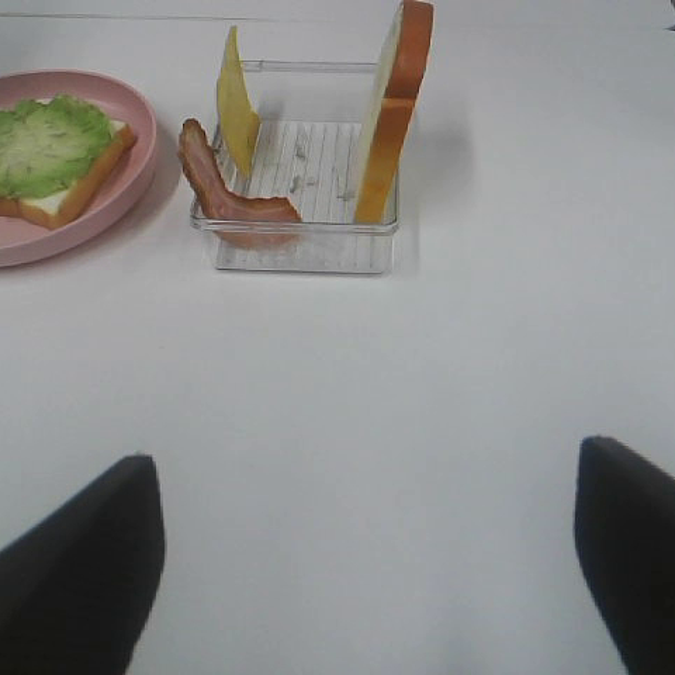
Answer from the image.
**Across and up/down, how far is the toy bread slice seen at (401, 63) from where the TCP is pointing in centimetres? Round it.**
3 to the right, 6 up

**How far in the gripper's pointing direction does the toy bread slice seen at (401, 63) lie beyond the fingertips in centimetres? Round it. Just the number.**
33

